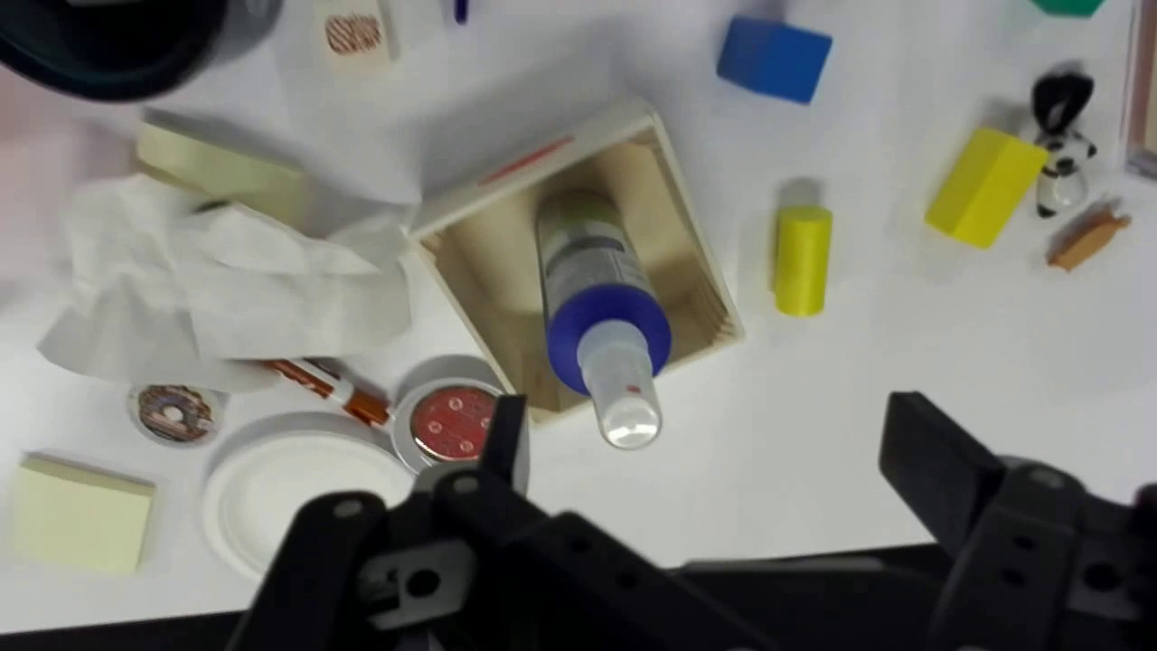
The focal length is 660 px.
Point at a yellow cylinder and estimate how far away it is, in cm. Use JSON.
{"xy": [805, 220], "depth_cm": 37.7}
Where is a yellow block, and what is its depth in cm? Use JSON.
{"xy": [1001, 161], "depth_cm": 36.8}
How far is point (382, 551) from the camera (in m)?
0.107
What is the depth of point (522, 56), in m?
0.343
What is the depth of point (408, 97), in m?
0.347
